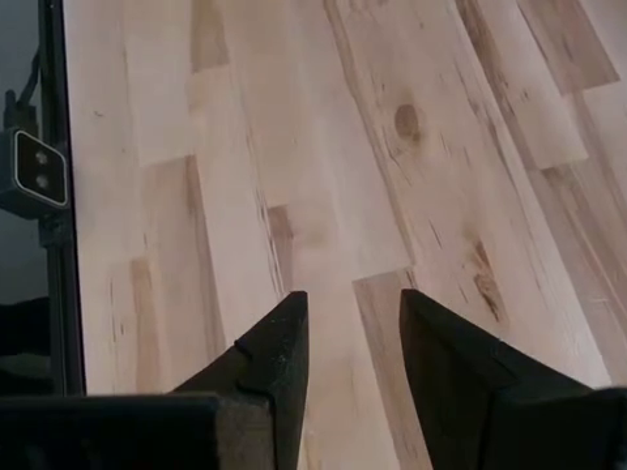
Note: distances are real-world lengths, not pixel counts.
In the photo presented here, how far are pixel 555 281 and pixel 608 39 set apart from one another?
18.8 cm

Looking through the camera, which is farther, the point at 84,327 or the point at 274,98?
the point at 274,98

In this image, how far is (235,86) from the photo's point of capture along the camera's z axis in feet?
1.07

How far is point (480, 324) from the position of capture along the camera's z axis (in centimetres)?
25.9

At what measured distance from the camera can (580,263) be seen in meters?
0.26

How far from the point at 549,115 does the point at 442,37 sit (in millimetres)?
98

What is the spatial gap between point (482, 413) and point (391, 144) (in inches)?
10.05

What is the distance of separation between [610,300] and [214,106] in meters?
0.30

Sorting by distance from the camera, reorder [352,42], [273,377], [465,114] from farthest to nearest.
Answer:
[352,42]
[465,114]
[273,377]

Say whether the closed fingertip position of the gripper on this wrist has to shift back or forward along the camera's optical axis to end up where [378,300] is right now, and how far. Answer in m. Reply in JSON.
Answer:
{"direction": "forward", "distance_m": 0.161}

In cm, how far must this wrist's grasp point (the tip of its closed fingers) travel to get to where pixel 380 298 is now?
16.5

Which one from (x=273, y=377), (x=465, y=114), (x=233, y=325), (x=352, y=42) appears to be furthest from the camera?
(x=352, y=42)

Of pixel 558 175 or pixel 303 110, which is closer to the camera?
pixel 558 175

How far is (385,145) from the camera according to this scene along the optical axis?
0.983ft

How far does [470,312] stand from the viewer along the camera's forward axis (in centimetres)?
26.1

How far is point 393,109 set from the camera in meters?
0.31

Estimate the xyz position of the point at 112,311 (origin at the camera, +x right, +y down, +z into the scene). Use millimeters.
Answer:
(-135, 52, 287)

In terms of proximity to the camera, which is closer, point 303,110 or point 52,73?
point 303,110

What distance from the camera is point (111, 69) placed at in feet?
1.13

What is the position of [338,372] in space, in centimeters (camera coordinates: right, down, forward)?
(1.6, 8.5, 26.0)

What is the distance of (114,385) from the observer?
272 mm

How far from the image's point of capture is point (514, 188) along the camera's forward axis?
0.28 m

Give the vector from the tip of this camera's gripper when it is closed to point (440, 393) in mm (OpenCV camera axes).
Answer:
(12, 10, -31)

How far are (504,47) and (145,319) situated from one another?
322mm

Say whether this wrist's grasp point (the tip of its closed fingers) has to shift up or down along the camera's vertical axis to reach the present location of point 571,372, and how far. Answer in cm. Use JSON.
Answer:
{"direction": "down", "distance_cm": 6.2}

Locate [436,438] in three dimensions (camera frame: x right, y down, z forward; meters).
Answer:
(0.024, 0.039, 0.081)

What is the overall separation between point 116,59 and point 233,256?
7.86 inches
